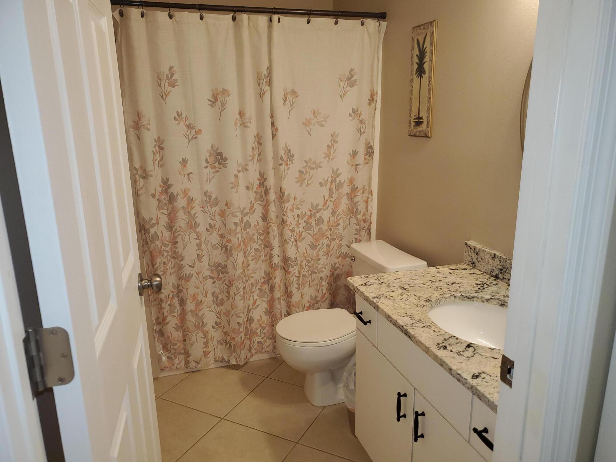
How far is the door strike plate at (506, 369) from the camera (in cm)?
88.4
